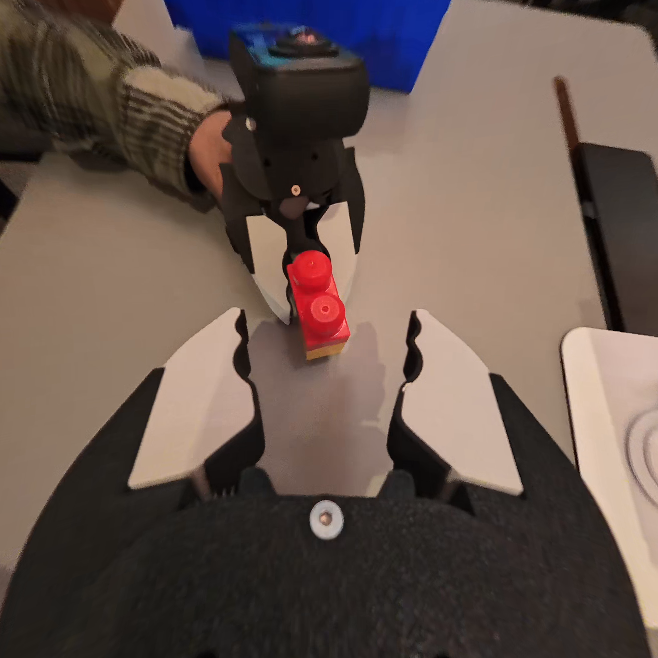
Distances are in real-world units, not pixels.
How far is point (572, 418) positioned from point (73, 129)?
48.7 cm

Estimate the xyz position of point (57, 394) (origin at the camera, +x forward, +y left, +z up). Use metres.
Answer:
(0.216, 0.213, -0.052)

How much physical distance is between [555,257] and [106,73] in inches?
16.77

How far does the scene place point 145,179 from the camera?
0.925ft

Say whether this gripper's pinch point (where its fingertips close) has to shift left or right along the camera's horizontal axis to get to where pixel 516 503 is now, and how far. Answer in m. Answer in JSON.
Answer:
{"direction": "right", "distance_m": 0.038}

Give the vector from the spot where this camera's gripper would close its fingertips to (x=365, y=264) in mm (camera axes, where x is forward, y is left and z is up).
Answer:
(130, -37, 55)

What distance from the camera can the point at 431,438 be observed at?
2.67 inches

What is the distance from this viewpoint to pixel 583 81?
0.387 m

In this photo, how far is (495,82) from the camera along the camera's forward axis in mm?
370

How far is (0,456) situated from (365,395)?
0.275m

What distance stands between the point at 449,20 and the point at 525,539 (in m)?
0.619

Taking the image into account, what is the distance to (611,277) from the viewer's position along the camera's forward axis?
0.292 m

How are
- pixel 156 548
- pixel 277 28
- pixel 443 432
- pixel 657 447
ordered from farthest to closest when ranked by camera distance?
pixel 657 447
pixel 277 28
pixel 443 432
pixel 156 548

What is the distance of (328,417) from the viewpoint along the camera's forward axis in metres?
0.228

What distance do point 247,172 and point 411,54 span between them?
0.953 feet

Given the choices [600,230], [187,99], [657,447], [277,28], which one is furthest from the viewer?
[600,230]

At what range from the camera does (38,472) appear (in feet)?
0.656

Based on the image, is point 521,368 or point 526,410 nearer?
point 526,410

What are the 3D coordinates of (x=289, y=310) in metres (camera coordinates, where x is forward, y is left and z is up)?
(0.226, 0.032, 0.015)

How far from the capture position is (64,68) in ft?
0.663

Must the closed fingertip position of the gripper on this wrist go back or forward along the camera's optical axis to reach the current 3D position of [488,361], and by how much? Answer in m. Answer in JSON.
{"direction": "forward", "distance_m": 0.110}

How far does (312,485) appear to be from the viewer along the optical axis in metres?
0.212

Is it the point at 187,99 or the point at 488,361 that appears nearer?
the point at 187,99

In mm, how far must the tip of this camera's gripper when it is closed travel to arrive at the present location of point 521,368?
214

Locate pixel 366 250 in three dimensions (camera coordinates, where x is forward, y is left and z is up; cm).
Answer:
(27.8, -3.8, 7.9)

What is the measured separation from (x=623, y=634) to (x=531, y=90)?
545mm

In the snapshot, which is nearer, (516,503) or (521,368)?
(516,503)
